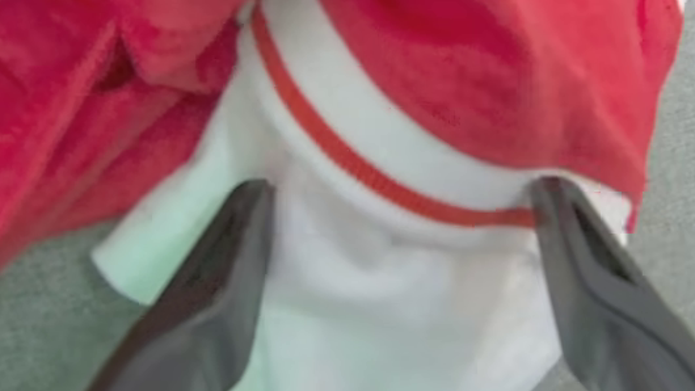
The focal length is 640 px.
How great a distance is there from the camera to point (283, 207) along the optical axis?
0.10 m

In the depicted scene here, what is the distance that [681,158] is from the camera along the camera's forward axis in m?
0.19

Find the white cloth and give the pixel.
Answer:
(365, 343)

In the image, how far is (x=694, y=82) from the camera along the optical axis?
20.0 centimetres

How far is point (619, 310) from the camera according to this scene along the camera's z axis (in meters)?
0.08

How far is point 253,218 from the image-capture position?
96 millimetres

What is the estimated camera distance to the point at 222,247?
0.09m

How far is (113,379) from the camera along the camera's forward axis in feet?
0.24

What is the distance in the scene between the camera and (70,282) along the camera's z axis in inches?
4.47
